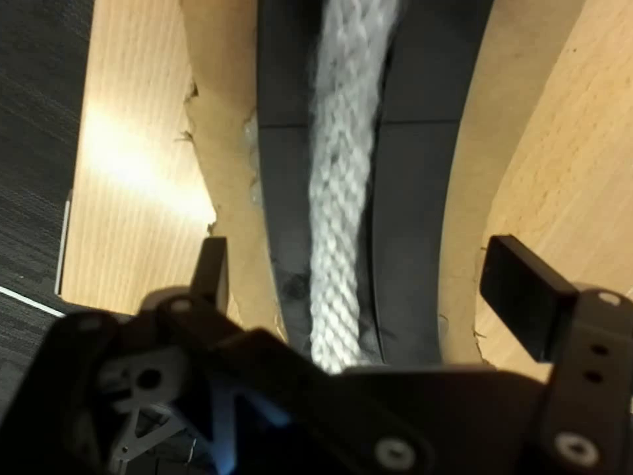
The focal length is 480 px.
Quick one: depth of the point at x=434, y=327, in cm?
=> 20.6 cm
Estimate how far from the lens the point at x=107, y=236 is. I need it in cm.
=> 23.2 cm
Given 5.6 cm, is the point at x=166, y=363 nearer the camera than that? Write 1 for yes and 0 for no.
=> 0
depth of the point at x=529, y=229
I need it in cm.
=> 28.5 cm
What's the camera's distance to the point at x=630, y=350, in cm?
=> 9.6 cm
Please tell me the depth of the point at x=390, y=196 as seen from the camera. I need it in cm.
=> 16.2 cm
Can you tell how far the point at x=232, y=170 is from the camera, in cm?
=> 16.8 cm
